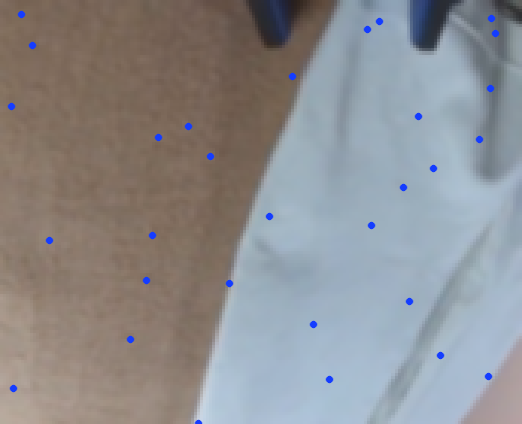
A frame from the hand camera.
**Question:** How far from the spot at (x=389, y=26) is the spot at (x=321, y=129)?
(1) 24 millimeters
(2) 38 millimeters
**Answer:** 2

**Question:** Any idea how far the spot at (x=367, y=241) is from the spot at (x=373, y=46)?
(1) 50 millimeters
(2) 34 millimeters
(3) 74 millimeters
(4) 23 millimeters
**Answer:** 3

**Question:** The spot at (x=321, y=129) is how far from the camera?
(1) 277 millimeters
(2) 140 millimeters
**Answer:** 2

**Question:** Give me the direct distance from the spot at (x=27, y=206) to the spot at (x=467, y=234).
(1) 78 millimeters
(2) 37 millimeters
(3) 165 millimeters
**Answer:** 3

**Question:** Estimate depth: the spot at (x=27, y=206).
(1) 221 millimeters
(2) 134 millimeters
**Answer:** 2

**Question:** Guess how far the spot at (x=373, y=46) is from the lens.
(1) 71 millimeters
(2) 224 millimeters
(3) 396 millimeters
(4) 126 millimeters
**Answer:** 4

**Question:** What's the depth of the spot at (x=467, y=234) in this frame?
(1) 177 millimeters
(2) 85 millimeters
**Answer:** 1

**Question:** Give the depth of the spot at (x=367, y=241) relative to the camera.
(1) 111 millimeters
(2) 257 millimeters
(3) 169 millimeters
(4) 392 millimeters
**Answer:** 3

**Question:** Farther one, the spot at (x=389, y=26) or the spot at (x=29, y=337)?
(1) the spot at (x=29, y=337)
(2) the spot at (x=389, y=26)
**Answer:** 1

